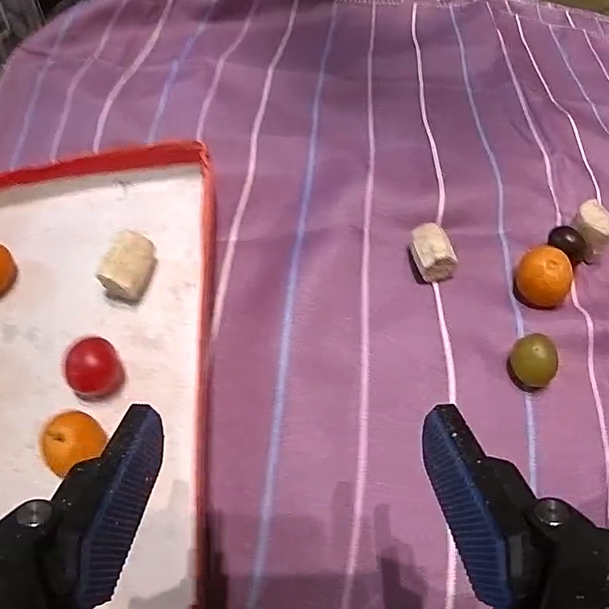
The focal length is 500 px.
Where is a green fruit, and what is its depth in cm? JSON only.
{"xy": [531, 360], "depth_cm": 22.9}
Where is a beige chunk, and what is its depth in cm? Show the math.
Pixel: (433, 251)
Edge pixels: (422, 224), (442, 280)
Size in the image = sqrt((442 - 422)**2 + (280 - 224)**2) = 59 px
True size ~ 3.4 cm
Depth = focal length * true size / size in the image = 500 * 3.4 / 59 = 28.8 cm
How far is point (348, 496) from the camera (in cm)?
21.7
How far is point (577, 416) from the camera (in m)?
0.226
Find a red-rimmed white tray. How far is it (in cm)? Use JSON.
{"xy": [60, 214], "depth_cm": 33.9}
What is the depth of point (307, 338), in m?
0.265
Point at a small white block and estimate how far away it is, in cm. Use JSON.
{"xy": [589, 222], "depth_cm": 26.4}
